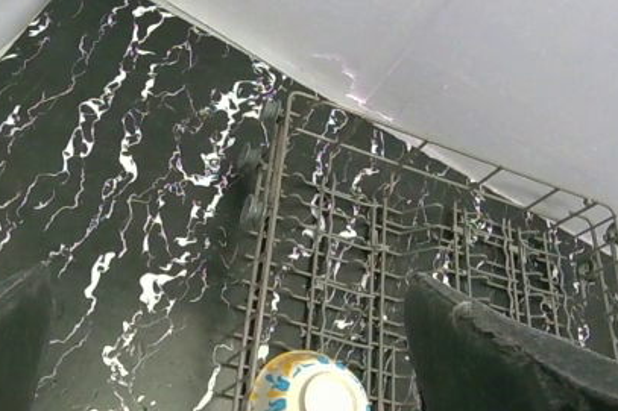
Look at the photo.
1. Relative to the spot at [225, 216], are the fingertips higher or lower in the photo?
lower
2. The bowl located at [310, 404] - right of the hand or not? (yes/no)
yes
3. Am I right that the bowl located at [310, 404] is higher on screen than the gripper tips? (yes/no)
no
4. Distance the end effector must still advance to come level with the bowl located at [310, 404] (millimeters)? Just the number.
121
